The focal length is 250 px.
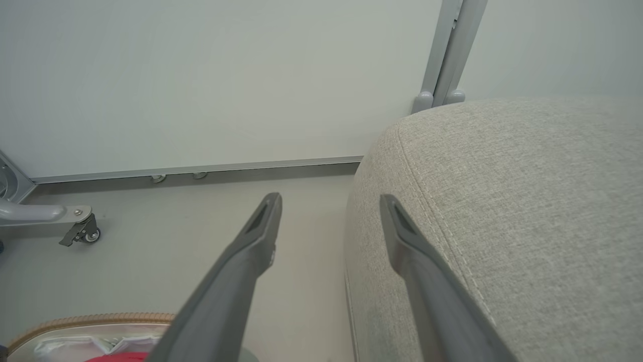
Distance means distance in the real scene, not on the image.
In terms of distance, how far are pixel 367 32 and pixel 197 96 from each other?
344mm

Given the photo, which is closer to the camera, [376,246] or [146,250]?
[376,246]

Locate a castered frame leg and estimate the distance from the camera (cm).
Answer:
(80, 231), 50.2 cm

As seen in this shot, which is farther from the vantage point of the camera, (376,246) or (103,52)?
(103,52)

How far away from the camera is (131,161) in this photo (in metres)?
0.574

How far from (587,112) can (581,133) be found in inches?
1.90

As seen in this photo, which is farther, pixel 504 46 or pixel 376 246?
pixel 504 46

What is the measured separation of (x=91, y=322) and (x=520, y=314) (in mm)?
430

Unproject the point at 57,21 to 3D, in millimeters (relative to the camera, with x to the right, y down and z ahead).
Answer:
(-433, -262, 373)

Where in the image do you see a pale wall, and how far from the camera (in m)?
[201, 76], 0.458 m

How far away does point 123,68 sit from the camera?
0.435 m

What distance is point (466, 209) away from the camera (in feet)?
0.522

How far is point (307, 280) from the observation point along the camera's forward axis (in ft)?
1.536

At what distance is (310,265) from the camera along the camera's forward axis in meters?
0.489

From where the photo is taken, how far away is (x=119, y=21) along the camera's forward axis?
0.385 metres

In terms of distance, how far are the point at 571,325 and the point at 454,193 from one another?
9.0 cm

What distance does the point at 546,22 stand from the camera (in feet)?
1.402

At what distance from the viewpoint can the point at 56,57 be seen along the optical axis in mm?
409

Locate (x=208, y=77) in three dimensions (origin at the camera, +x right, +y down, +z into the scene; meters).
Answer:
(-0.212, -0.194, 0.460)
